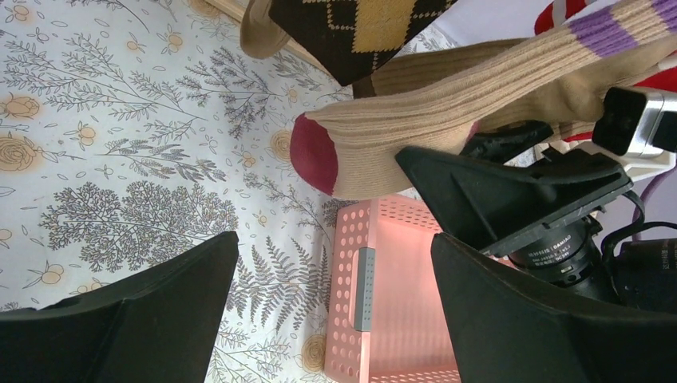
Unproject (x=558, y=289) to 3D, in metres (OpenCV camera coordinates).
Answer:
(0.054, 0.023, 0.085)

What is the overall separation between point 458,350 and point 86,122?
0.333 meters

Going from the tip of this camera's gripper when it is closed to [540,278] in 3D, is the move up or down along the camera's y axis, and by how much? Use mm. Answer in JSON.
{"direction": "down", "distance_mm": 41}

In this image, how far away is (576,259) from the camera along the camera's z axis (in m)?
0.237

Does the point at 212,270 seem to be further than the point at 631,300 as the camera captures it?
No

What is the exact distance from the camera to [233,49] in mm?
388

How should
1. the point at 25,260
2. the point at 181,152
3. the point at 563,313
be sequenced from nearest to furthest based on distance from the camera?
the point at 563,313 → the point at 25,260 → the point at 181,152

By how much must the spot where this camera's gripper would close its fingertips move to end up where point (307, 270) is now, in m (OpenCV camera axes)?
(-0.035, 0.067, 0.242)

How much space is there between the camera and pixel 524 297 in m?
0.079

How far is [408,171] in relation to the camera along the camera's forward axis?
0.710 feet

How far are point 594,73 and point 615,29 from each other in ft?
0.321

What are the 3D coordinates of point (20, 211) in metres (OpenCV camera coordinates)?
(-0.242, 0.012, 0.256)

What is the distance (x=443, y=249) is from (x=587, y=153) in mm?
152

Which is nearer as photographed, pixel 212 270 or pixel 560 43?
pixel 212 270

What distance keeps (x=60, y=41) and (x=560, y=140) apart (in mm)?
421

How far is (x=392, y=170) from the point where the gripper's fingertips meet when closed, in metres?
0.098

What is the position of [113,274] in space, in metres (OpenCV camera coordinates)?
(-0.189, 0.066, 0.283)

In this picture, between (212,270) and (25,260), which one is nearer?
(212,270)

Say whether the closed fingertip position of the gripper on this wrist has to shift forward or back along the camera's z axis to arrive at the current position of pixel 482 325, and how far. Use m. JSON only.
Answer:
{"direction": "back", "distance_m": 0.052}

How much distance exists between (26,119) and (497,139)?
36.9 cm

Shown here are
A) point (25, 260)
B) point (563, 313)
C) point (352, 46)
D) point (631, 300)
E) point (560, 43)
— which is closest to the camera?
point (563, 313)

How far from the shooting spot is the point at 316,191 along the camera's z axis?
0.419m

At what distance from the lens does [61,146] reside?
0.279 meters

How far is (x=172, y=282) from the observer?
0.091m

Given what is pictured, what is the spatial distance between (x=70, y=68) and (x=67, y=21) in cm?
4.4

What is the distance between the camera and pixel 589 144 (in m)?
0.248

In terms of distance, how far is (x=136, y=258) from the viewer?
295 millimetres
